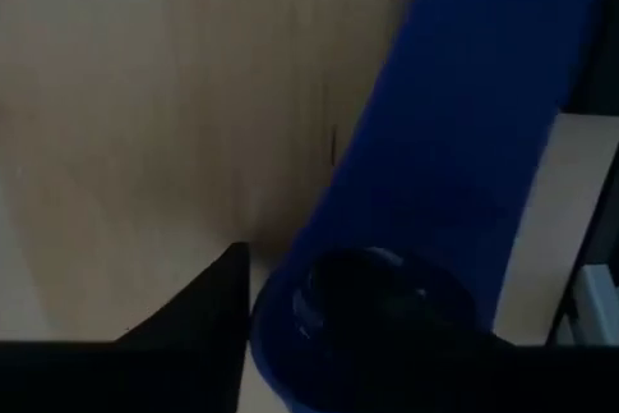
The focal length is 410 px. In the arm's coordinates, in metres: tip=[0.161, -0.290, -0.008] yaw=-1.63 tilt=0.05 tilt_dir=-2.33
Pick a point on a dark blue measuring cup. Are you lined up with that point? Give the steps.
Dark blue measuring cup: pixel (443, 192)
Where the gripper would land: (292, 268)
Error right in the image ≈ 0.030 m
Error up in the image ≈ 0.026 m
Image right, in the arm's axes = (cos(yaw), sin(yaw)) = (cos(-1.63), sin(-1.63)) = (-0.059, -0.998)
Image up, in the arm's axes = (-sin(yaw), cos(yaw)) = (0.998, -0.059)
Move = error right · image right + error up · image up = 0.030 · (-0.059, -0.998) + 0.026 · (0.998, -0.059) = (0.024, -0.031) m
Goal = tip + move = (0.161, -0.290) + (0.024, -0.031) = (0.185, -0.321) m
Distance to move = √(0.024² + (-0.031)²) = 0.039 m
Lined up (within 0.02 m)? 0.039 ≥ 0.02, so no
